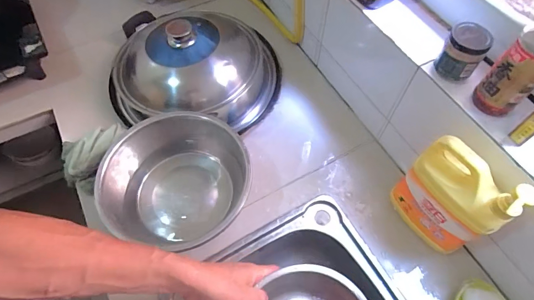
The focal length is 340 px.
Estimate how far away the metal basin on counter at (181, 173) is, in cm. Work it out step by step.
Edge pixels: (94, 182), (250, 182)
Real size ~ 28.8 cm
Size in the image = 250 - 94 = 156 px
Depth = focal length * real size / size in the image = 340 * 28.8 / 156 = 62.8 cm
